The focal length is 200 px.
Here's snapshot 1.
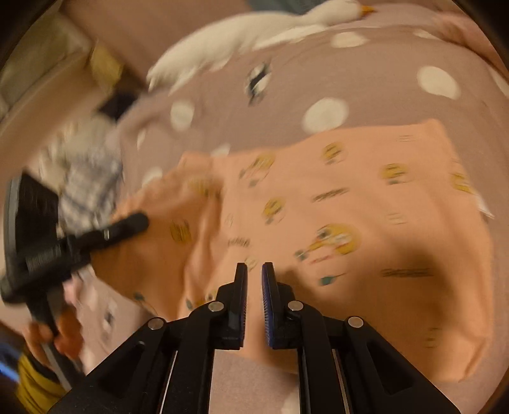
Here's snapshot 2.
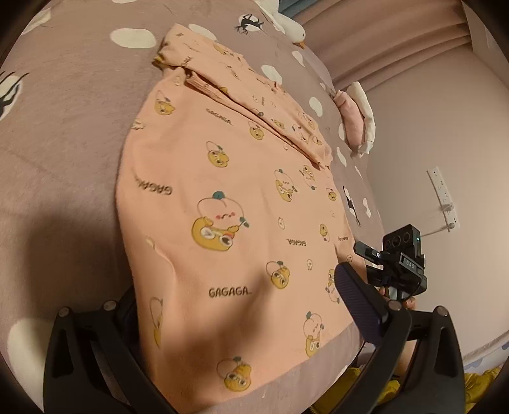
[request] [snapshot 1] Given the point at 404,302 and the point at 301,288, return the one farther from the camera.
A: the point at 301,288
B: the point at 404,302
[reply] A
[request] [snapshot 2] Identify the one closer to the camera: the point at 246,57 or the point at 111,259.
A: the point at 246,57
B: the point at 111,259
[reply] B
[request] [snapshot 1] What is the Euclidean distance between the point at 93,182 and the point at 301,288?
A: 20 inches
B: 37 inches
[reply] B
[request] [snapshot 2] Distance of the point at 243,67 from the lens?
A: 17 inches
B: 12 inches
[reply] B
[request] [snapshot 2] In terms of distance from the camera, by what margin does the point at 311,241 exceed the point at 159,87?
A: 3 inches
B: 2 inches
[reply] A
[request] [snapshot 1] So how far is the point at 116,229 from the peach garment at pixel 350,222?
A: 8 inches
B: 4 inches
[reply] A
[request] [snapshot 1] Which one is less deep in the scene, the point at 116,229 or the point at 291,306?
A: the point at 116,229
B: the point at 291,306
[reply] B
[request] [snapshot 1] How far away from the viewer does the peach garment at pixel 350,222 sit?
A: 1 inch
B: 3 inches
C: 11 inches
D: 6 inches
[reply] D
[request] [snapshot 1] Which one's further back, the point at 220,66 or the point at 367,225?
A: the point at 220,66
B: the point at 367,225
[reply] A
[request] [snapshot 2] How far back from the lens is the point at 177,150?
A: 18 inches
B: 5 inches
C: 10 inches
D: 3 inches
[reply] B
